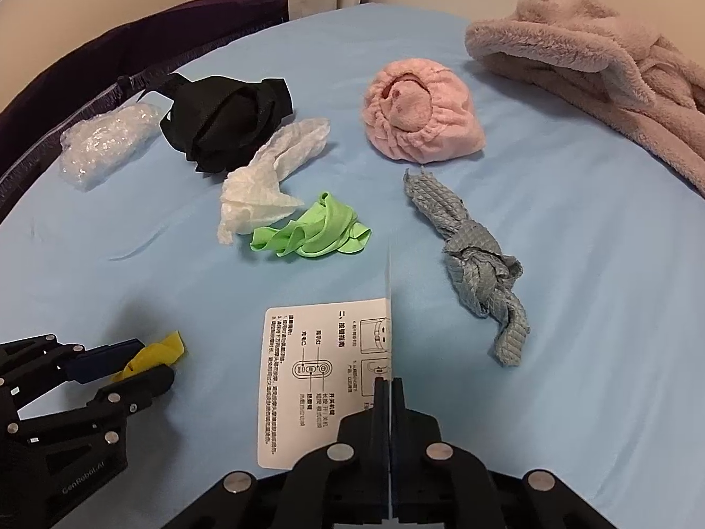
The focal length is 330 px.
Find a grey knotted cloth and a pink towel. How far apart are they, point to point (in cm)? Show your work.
Grey knotted cloth: at (484, 274), depth ≈ 16.0 cm
Pink towel: at (602, 83), depth ≈ 26.1 cm
Gap across the image ≈ 33.4 cm
Depth gap = 26.1 − 16.0 = 10.1 cm
Total distance = √(gap across the image² + depth gap²) = √(33.4² + 10.1²) = 34.9 cm
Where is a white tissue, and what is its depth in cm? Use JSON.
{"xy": [251, 198], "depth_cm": 17.7}
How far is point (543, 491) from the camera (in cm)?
6.0
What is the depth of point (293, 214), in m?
0.21
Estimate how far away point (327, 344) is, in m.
0.17
